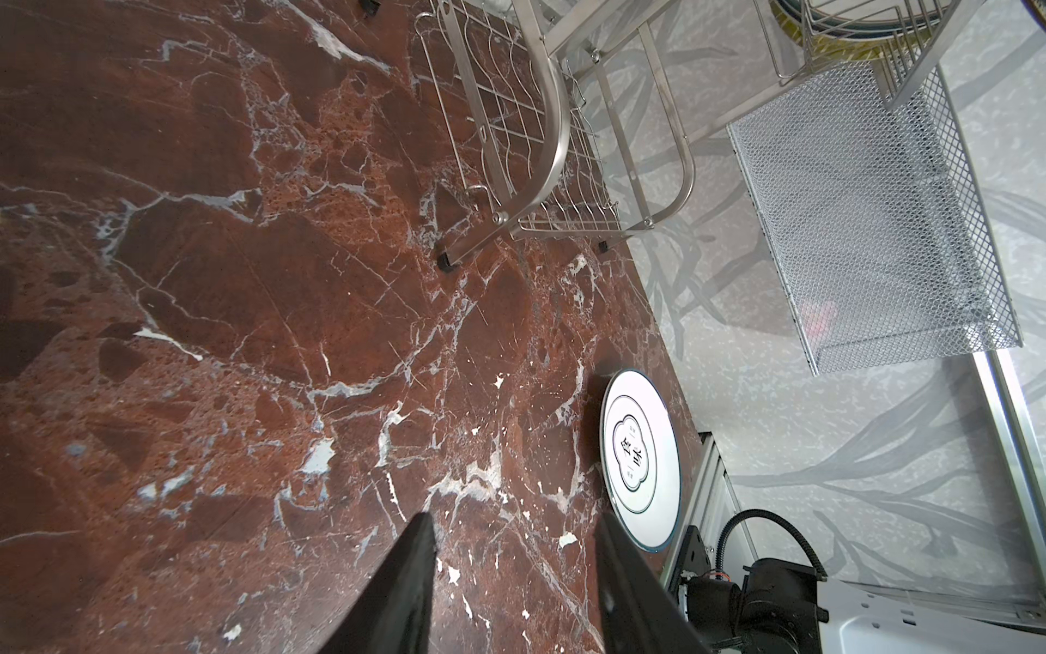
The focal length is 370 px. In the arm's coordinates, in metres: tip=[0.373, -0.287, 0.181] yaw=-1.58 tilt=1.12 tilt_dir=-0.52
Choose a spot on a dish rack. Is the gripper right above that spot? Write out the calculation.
Dish rack: at (535, 175)
Where the gripper would land: (297, 524)
Offset right in the image ~ 0.058 m
Offset up in the image ~ 0.189 m
Image right, in the arm's axes = (cos(yaw), sin(yaw)) = (cos(-1.58), sin(-1.58)) = (-0.009, -1.000)
Image up, in the arm's axes = (-sin(yaw), cos(yaw)) = (1.000, -0.009)
Move = offset right * image right + offset up * image up = 0.058 * (-0.009, -1.000) + 0.189 * (1.000, -0.009) = (0.188, -0.060) m
Target = tip + move = (0.373, -0.287) + (0.188, -0.060) = (0.561, -0.347) m
Distance to move = sqrt(0.188**2 + (-0.060)**2) = 0.197 m
Lined up (within 0.02 m)? 0.197 >= 0.02, so no
